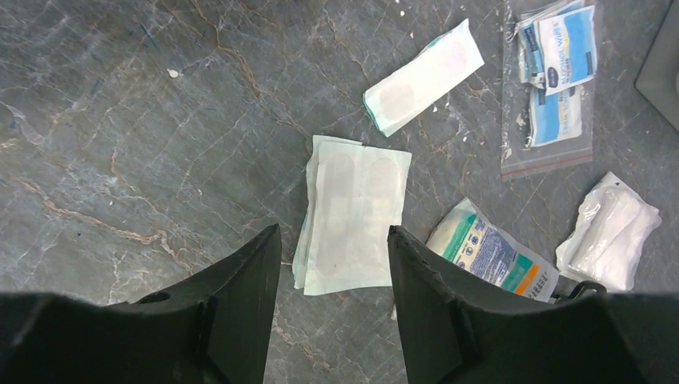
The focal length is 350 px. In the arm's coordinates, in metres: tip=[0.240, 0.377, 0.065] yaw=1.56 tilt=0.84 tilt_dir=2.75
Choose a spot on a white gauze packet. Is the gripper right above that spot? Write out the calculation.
White gauze packet: at (448, 60)
Spot straight below the gripper: (299, 211)
Offset right in the picture ≈ 0.094 m
Offset up in the picture ≈ 0.091 m
Picture right, in the arm's axes = (cos(yaw), sin(yaw)) = (cos(1.56), sin(1.56)) = (0.011, 1.000)
Picture up, in the arm's axes = (-sin(yaw), cos(yaw)) = (-1.000, 0.011)
Move = offset right × picture right + offset up × picture up = 0.094 × (0.011, 1.000) + 0.091 × (-1.000, 0.011) = (-0.090, 0.095) m
New position = tip + move = (0.240, 0.377) + (-0.090, 0.095) = (0.150, 0.472) m
Length of the move = √((-0.090)² + 0.095²) = 0.131 m
Lined up (within 0.02 m)? 0.131 ≥ 0.02, so no
